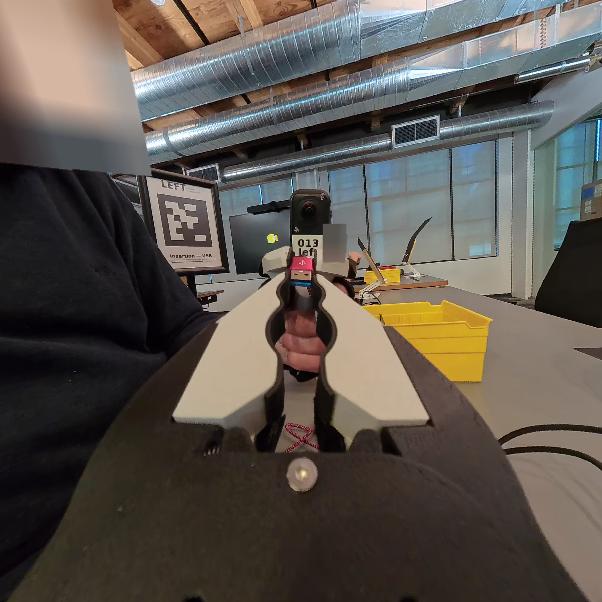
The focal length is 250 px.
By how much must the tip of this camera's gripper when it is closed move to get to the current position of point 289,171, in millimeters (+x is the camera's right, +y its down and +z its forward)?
(-213, -2379, 4533)

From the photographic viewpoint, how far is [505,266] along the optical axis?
4607 millimetres

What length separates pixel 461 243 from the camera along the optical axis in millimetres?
4747

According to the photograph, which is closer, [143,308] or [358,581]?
[358,581]

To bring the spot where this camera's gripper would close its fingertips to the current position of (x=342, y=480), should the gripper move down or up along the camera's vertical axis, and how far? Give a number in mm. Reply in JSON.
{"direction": "down", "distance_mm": 49}

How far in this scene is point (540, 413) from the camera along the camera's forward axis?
31.2 centimetres

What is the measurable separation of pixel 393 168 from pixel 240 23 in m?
3.414

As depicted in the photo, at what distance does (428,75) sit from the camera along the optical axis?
2.711 m

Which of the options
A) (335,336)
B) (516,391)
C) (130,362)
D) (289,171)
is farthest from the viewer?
(289,171)

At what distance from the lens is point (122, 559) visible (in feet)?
0.129

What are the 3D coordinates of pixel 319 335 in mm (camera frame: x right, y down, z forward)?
(8, 15, 110)

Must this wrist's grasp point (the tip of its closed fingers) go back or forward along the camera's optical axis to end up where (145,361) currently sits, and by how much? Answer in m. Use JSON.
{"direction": "forward", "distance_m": 0.185}

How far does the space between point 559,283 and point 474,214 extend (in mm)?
4342

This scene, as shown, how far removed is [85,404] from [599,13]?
4616mm

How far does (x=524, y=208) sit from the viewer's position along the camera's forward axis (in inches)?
164.62

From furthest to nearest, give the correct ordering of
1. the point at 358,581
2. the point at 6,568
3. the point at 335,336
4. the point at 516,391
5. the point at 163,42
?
the point at 163,42 > the point at 516,391 > the point at 6,568 > the point at 335,336 > the point at 358,581

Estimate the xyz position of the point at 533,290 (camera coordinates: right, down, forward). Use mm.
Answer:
(4008, -187, 4360)

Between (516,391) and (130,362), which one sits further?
(516,391)

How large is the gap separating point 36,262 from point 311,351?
0.285 metres

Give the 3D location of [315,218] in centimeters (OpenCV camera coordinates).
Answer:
(1.6, -9.3, 28.3)

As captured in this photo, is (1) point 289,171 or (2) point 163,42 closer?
(2) point 163,42

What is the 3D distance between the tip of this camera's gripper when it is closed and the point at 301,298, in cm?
8.0

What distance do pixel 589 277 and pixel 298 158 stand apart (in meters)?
4.443

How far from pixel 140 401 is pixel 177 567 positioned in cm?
3.9

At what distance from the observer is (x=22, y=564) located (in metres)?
0.197

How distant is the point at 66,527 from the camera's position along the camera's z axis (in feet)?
0.149

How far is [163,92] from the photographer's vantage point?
266.4cm
